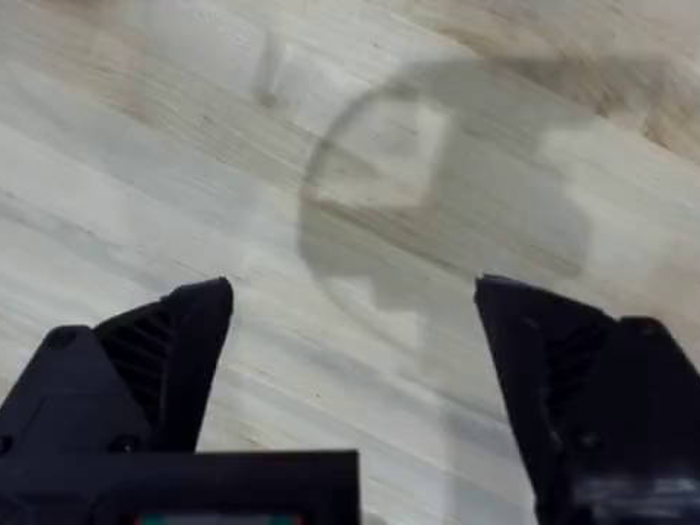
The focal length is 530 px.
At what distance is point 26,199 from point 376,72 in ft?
0.889

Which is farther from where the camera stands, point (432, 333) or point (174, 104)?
point (432, 333)

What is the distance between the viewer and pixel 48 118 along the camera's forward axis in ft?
1.226

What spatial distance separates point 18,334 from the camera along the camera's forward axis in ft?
1.396

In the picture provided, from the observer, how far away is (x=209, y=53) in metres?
0.351

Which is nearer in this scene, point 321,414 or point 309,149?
point 309,149

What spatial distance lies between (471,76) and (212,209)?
0.198 metres

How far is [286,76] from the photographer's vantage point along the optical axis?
0.351m

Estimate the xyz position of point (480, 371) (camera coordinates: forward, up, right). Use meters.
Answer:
(0.397, -0.081, 0.097)

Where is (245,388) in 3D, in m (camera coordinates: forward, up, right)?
(0.420, -0.099, -0.082)

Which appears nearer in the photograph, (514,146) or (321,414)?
(514,146)

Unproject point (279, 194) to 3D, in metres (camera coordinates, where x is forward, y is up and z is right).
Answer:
(0.373, 0.048, -0.050)

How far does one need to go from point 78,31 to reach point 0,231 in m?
0.161

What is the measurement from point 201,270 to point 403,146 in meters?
0.172

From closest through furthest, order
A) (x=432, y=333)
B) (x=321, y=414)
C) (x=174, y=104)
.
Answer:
(x=174, y=104), (x=432, y=333), (x=321, y=414)

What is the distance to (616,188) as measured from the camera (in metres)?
0.351

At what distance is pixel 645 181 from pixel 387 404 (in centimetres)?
24.0

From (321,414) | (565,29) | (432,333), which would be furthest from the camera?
(321,414)

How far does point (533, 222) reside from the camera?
362 millimetres

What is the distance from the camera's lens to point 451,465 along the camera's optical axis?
1.383 feet

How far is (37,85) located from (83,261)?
0.421 feet

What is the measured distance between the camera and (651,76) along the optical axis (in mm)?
330

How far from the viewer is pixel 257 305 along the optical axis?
399 millimetres
